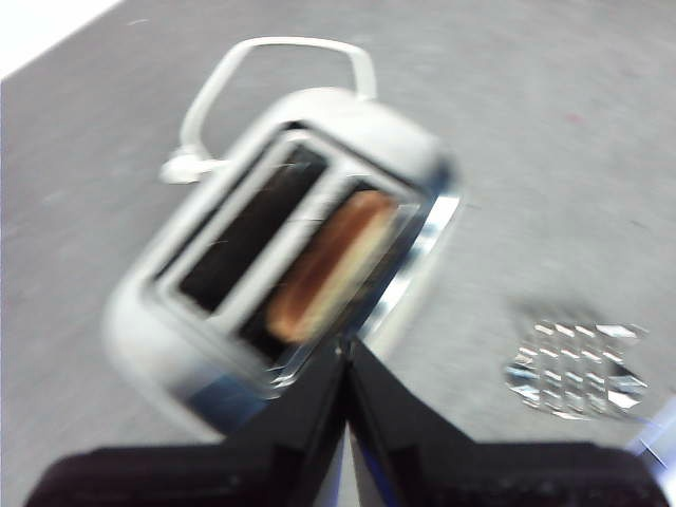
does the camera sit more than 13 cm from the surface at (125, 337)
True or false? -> true
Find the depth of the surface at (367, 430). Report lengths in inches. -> 3.6 in
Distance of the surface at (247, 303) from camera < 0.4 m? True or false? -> true
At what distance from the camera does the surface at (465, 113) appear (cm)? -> 54.9 cm
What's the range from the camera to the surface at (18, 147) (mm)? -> 576 mm
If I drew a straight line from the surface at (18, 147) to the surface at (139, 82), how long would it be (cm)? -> 16.2 cm
